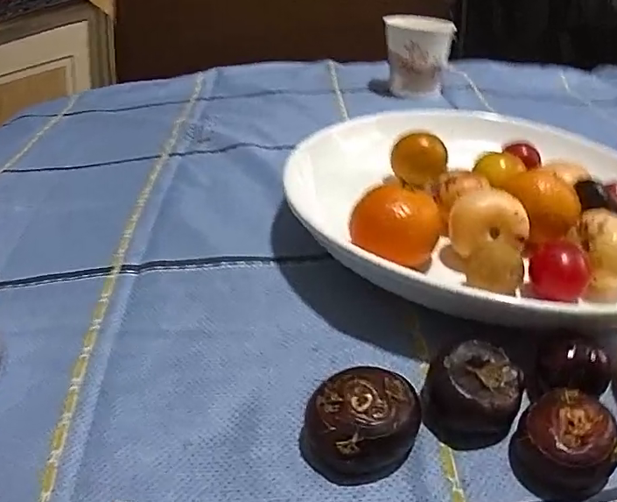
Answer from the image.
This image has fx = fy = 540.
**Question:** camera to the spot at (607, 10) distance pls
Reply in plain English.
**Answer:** In this image, the depth of the spot at (607, 10) is roughly 120.5 cm.

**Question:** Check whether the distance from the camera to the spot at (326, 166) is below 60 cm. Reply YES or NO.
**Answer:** YES

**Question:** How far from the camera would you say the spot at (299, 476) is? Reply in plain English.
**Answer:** The camera sees the spot at (299, 476) at a depth of 18.2 cm.

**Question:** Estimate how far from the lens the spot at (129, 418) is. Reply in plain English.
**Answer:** Seen from the camera, the spot at (129, 418) lies at a depth of 20.7 cm.

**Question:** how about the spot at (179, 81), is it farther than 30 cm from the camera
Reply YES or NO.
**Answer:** YES

